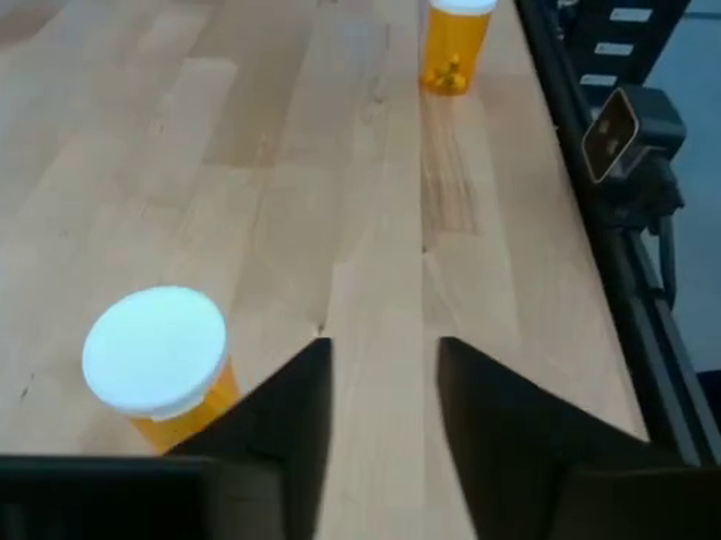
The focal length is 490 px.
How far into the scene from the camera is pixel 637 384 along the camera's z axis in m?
0.233

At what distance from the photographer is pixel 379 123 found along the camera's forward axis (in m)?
0.345

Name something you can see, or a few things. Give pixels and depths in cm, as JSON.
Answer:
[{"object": "white cap", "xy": [153, 357], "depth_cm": 14.5}, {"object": "black frame rail", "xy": [600, 225], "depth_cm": 29.2}]

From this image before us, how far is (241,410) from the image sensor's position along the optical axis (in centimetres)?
7.0

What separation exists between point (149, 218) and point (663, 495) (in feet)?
0.912

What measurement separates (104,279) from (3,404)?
0.240 ft

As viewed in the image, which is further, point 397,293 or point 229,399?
point 397,293

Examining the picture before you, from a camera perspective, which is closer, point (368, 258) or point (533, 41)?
point (368, 258)

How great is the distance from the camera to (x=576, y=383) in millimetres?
227

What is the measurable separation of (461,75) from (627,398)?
24.9cm

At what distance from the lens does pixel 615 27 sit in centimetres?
63.7

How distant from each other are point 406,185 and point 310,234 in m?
0.073

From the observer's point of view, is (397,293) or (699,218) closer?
(397,293)

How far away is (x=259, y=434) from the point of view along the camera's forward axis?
2.48 inches

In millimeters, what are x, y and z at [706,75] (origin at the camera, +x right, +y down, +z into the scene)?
(1377, -777, 2037)

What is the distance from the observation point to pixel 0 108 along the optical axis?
331 millimetres

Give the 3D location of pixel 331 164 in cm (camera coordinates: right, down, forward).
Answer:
(-1.9, -6.8, 31.4)

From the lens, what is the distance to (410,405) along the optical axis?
0.213 m
